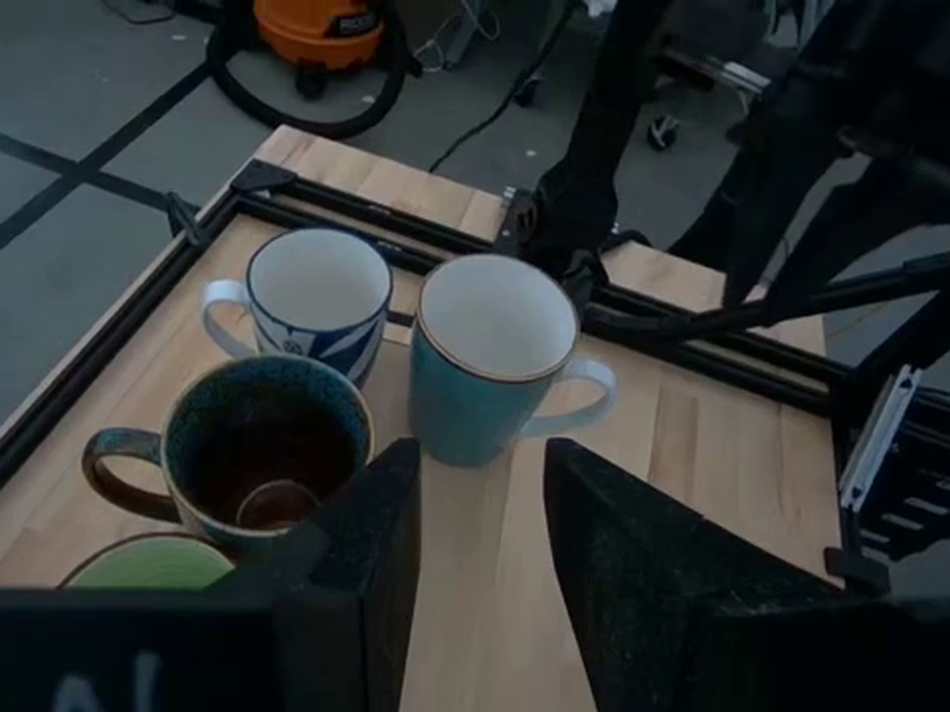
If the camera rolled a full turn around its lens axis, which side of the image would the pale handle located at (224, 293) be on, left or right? left
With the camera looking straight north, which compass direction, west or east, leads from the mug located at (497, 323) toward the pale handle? west
